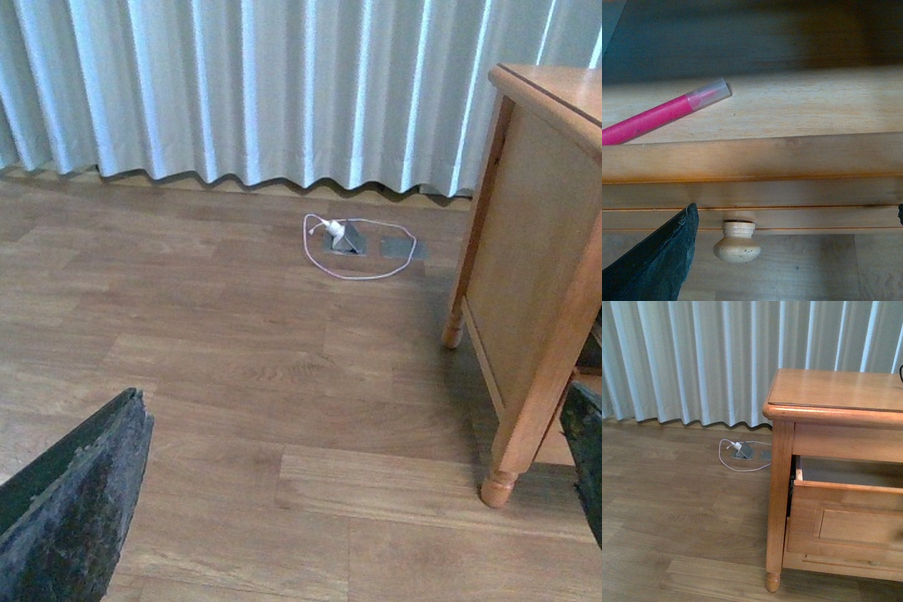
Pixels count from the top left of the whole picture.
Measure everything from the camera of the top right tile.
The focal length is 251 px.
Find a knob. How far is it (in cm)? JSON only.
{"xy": [736, 241], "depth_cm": 11.5}
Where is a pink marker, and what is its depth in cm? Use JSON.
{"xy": [656, 120], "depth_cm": 19.1}
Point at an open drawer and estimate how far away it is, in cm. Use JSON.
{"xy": [775, 160], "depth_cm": 7.4}
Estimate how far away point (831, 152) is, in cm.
7.2
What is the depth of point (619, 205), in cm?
10.1
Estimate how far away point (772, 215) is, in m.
0.119
